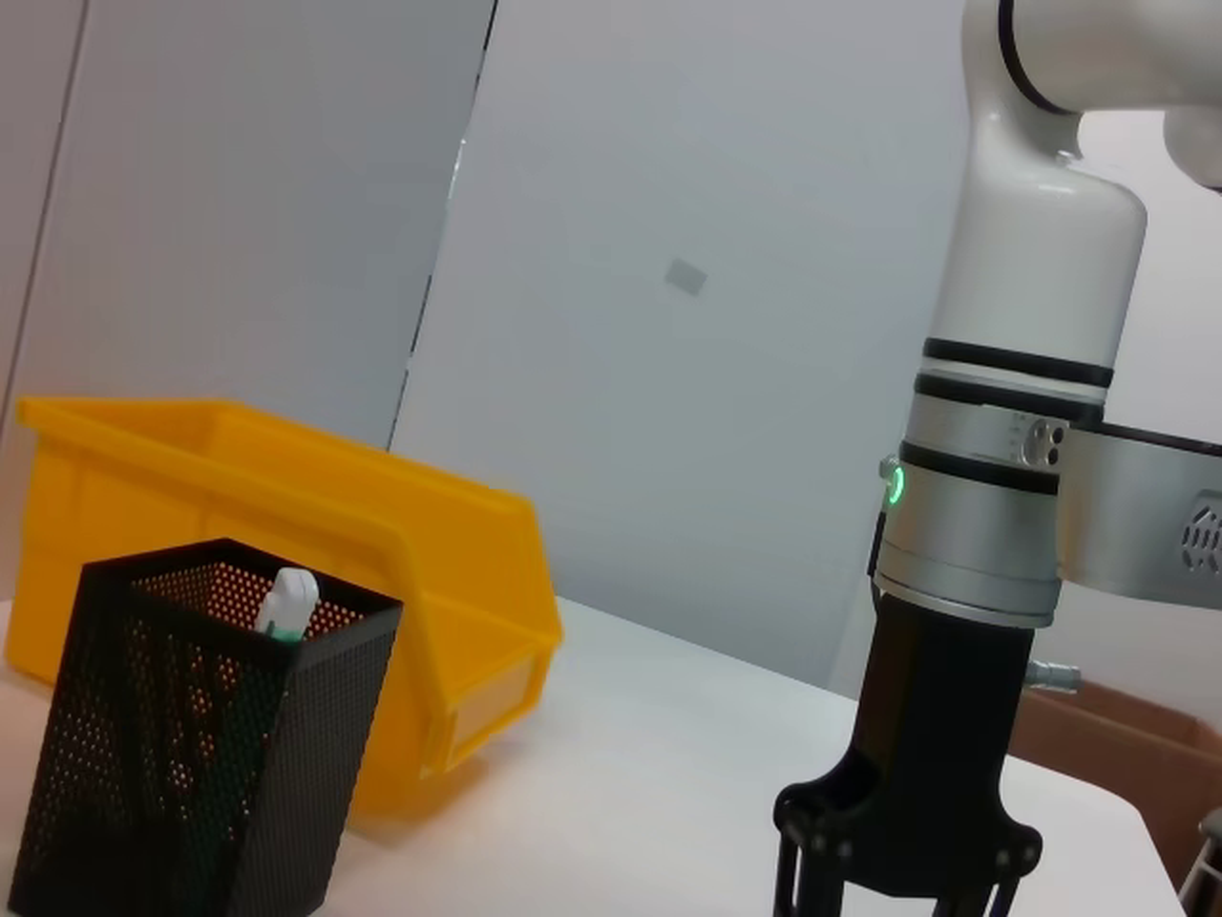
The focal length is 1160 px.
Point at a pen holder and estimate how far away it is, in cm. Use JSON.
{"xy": [191, 747], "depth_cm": 33.0}
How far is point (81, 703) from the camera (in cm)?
33.8
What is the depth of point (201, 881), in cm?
33.3
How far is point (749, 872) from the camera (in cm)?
51.3
